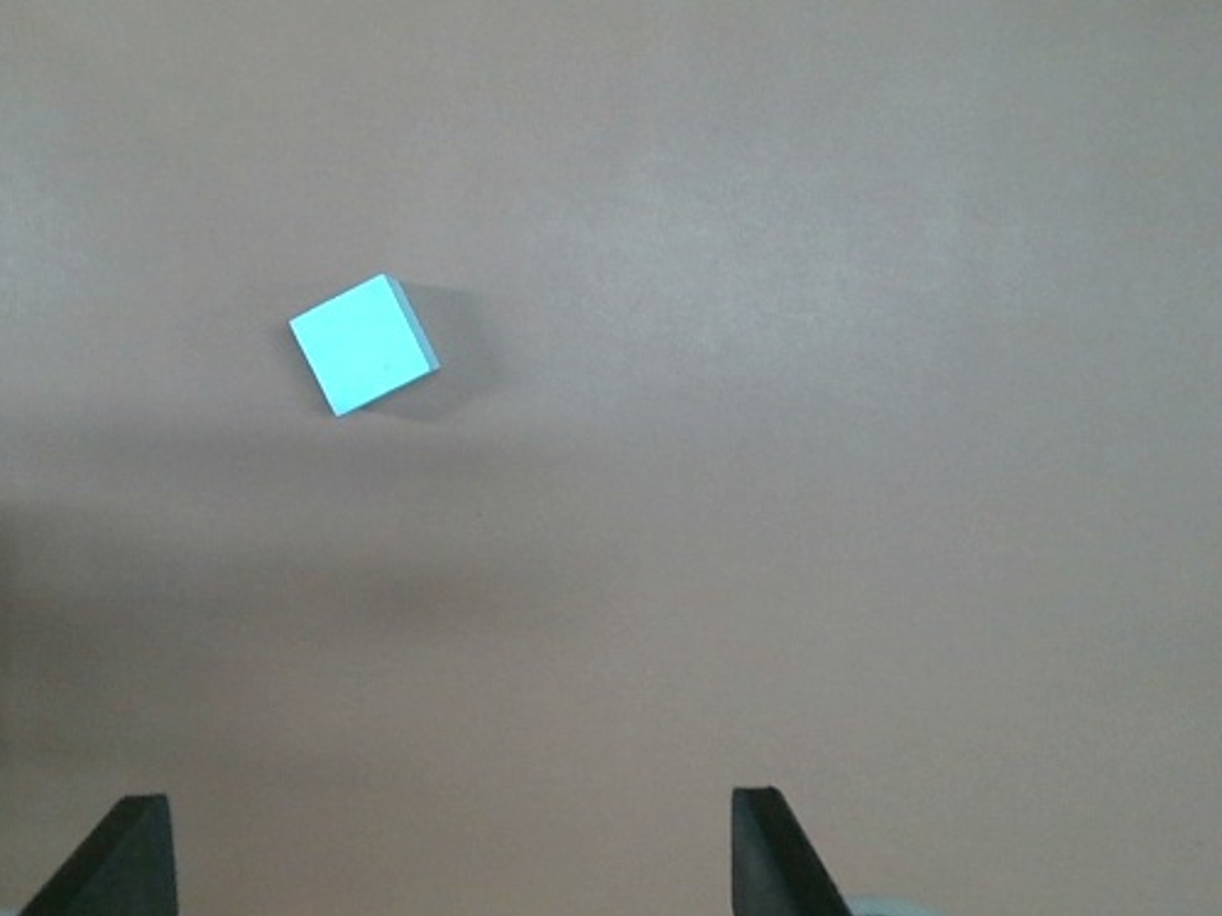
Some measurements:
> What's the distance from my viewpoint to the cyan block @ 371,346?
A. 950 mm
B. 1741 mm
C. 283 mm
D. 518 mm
D. 518 mm
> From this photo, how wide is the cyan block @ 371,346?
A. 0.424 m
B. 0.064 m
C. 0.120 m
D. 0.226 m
B. 0.064 m
